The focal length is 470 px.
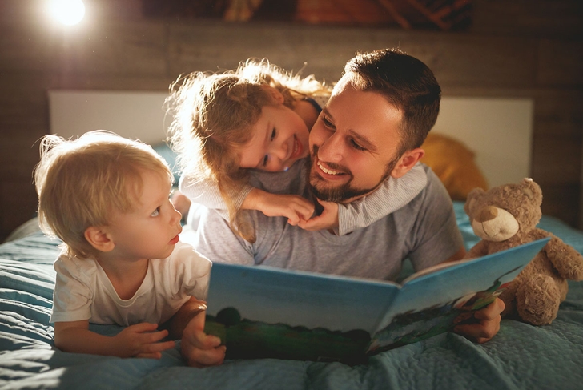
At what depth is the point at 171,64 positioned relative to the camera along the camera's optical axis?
99.3 inches

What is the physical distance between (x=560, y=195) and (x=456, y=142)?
0.90 m

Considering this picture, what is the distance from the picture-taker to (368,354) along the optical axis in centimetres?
83

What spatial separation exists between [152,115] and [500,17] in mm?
2041

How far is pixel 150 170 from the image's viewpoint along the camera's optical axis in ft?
2.98

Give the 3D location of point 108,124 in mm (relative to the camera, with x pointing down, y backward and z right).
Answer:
(-359, -2393, -931)

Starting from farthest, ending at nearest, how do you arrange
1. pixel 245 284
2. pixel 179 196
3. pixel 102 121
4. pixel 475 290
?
pixel 102 121
pixel 179 196
pixel 475 290
pixel 245 284

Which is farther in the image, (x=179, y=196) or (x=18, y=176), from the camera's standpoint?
(x=18, y=176)

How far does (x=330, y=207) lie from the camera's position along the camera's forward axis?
3.52ft

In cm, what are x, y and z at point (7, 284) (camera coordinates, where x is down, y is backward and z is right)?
(20, -106, -64)

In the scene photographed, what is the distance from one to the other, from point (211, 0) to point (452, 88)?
56.5 inches

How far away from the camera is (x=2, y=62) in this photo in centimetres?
242

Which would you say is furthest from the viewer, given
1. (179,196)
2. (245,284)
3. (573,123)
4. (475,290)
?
(573,123)

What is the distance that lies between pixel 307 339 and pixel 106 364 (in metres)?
0.31

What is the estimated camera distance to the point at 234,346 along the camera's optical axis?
0.79 m

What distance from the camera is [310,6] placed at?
258 centimetres

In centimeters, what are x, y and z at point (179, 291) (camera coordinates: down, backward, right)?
(21, -103, -25)

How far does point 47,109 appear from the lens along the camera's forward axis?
2.47 m

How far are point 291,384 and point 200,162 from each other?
26.3 inches

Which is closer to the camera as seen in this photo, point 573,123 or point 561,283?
point 561,283

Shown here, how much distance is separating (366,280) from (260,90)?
765 millimetres

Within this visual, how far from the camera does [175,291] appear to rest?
1.02m

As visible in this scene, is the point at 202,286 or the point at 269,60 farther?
the point at 269,60
